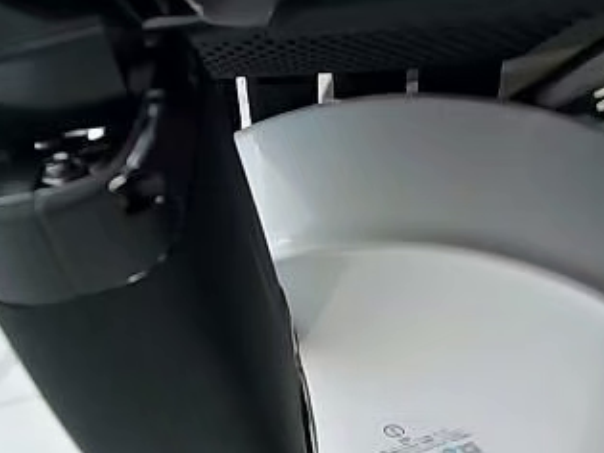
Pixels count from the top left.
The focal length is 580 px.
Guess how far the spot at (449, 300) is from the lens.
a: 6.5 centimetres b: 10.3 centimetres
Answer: b
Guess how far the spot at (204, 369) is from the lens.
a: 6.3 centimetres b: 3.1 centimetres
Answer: a
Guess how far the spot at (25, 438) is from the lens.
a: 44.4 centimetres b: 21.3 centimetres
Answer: a
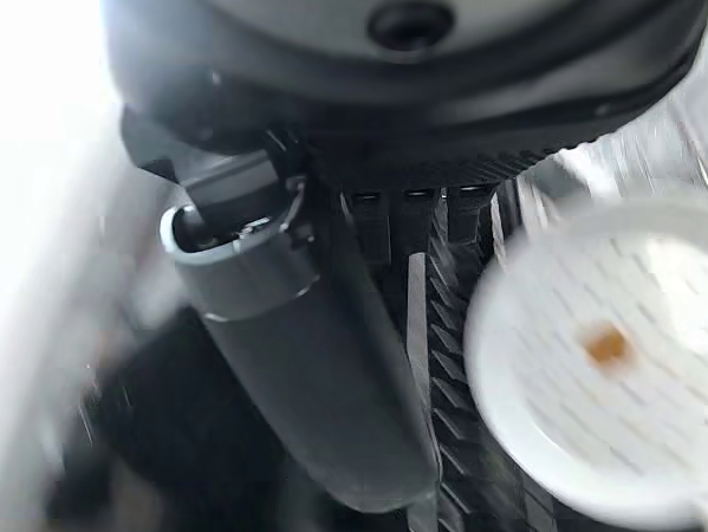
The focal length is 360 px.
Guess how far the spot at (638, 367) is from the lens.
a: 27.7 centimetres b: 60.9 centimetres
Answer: a
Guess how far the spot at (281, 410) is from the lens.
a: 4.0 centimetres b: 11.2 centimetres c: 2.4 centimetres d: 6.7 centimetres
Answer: d
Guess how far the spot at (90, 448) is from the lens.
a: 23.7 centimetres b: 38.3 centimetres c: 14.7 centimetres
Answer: c
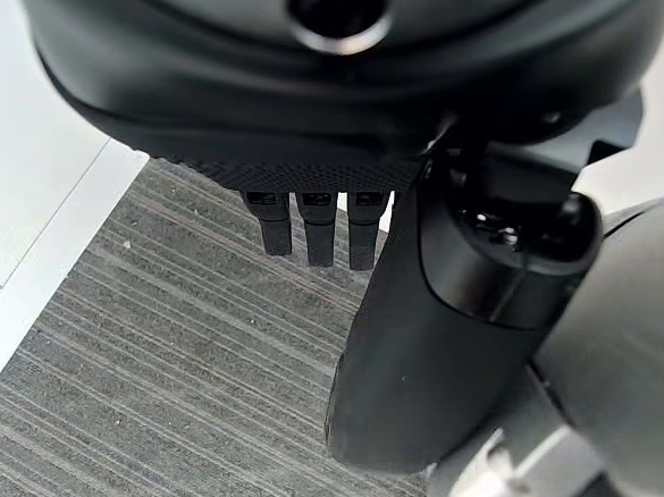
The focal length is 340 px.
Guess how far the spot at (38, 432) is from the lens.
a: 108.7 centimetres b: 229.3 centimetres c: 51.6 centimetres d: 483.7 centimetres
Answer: c
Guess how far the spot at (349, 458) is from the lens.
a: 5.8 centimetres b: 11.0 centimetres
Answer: b
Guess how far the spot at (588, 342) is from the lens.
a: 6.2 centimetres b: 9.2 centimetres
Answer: a
